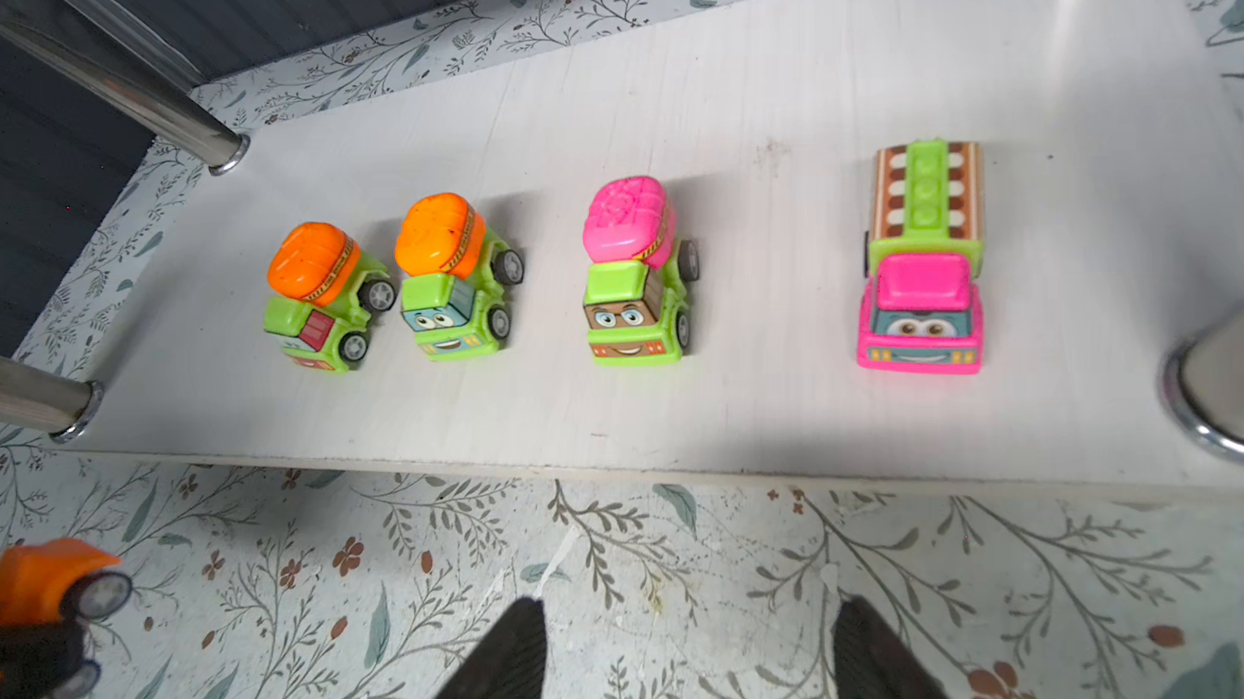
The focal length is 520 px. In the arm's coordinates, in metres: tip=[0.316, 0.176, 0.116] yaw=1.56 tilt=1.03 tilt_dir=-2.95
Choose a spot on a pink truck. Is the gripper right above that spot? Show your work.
Pink truck: pixel (921, 264)
Where the gripper would land: (779, 638)
Error right in the image ≈ 0.056 m
Error up in the image ≈ 0.070 m
Image right, in the arm's axes = (cos(yaw), sin(yaw)) = (cos(1.56), sin(1.56)) = (0.011, 1.000)
Image up, in the arm's axes = (-sin(yaw), cos(yaw)) = (-1.000, 0.011)
Move = error right * image right + error up * image up = 0.056 * (0.011, 1.000) + 0.070 * (-1.000, 0.011) = (-0.069, 0.057) m
New position = tip + move = (0.316, 0.176) + (-0.069, 0.057) = (0.247, 0.233) m
Distance to move = sqrt((-0.069)^2 + 0.057^2) = 0.089 m
Lined up (within 0.02 m)? 0.089 >= 0.02, so no
